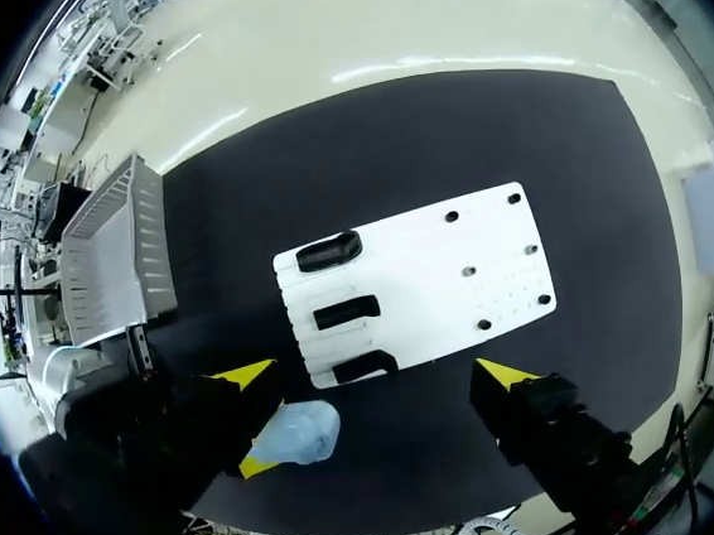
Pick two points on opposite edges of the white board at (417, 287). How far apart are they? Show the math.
Physical size: about 15.8 cm
Edge pixels: (396, 215), (439, 358)
Size in the image = sqrt((439 - 396)^2 + (358 - 215)^2) = 149 px
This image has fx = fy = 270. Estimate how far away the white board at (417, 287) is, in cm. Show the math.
Depth = focal length * physical size / size in the image = 270 * 15.8 / 149 = 28.6 cm
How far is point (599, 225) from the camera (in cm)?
27.8
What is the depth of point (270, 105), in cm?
28.9
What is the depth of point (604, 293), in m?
0.28
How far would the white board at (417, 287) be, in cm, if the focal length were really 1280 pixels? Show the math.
Depth = focal length * physical size / size in the image = 1280 * 15.8 / 149 = 135.7 cm
